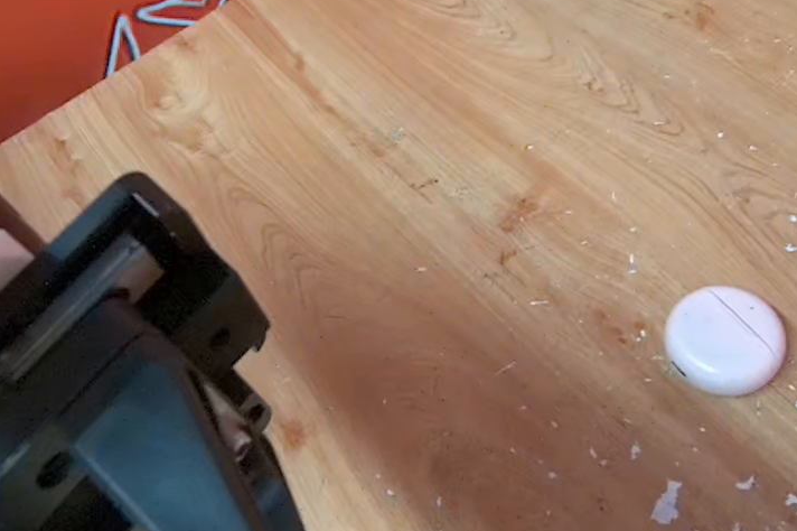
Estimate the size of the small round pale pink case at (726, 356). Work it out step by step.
True size ≈ 4.8 cm
Opposite edges: (726, 286), (726, 396)
Apparent size = 396 − 286 = 110 px
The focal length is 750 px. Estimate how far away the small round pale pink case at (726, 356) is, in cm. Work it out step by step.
Distance = focal length × true size ÷ apparent size = 750 × 4.8 ÷ 110 = 32.7 cm
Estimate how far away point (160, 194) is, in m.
0.159
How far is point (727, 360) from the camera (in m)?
0.334
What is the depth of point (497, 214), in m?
0.431
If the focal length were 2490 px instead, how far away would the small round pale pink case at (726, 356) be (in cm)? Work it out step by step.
Distance = focal length × true size ÷ apparent size = 2490 × 4.8 ÷ 110 = 108.7 cm
